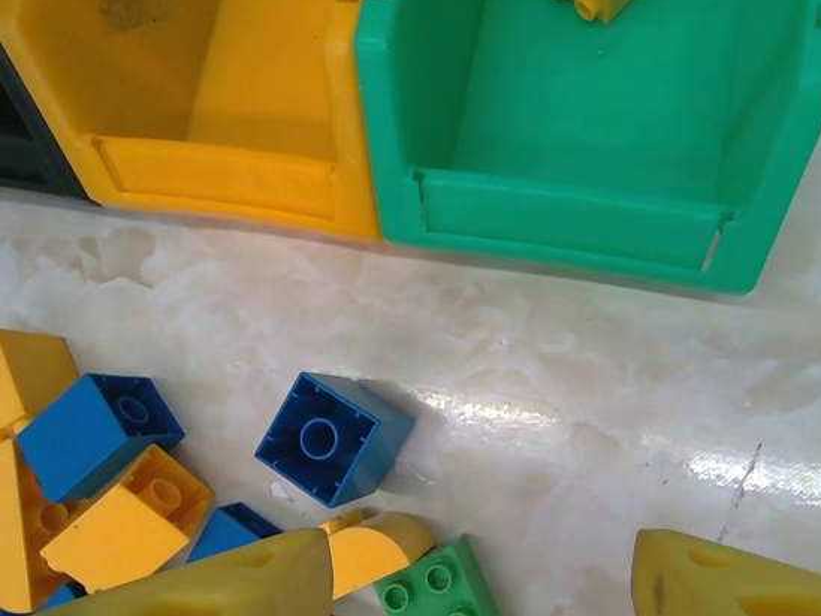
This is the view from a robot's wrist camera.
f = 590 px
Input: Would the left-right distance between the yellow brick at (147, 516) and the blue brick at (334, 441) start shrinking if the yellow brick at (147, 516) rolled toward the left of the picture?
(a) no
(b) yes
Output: (a)
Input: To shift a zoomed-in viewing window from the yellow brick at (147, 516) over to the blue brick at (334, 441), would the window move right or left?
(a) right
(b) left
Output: (a)
